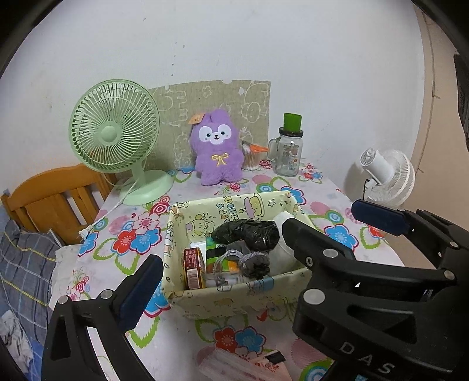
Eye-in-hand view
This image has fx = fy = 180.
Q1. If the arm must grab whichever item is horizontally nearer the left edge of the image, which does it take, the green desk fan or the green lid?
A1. The green desk fan

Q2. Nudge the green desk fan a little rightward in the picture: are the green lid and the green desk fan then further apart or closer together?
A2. Closer together

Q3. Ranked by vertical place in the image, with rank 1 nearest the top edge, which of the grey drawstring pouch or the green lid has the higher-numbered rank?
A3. The grey drawstring pouch

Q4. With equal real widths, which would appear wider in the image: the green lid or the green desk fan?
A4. The green desk fan

